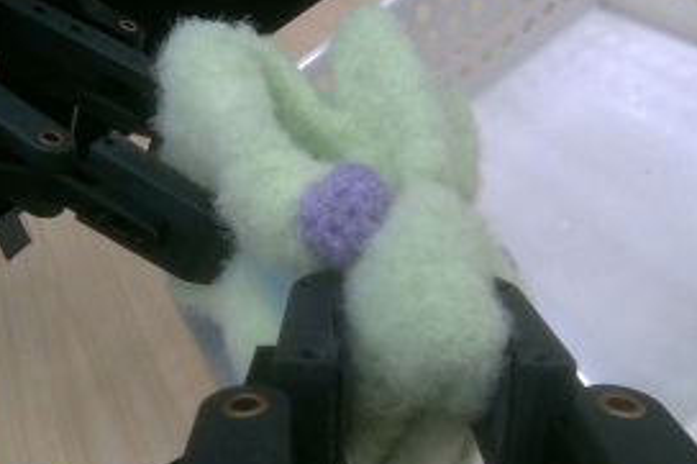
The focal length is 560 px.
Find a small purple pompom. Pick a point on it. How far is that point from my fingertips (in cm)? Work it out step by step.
Where the fingertips would meet: pixel (391, 309), depth ≈ 11.2 cm
Small purple pompom: pixel (347, 201), depth ≈ 9.4 cm
Ahead = object depth − fingertip depth = 9.4 − 11.2 = -1.8 cm
Right of the fingertips ≈ -0.9 cm
Down from the fingertips ≈ -1.9 cm
Distance = √(ahead² + right² + down²) = √((-1.8)² + (-0.9)² + (-1.9)²) = 2.8 cm
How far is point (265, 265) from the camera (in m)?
0.11
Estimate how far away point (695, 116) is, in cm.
26.1
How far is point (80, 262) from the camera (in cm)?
35.4
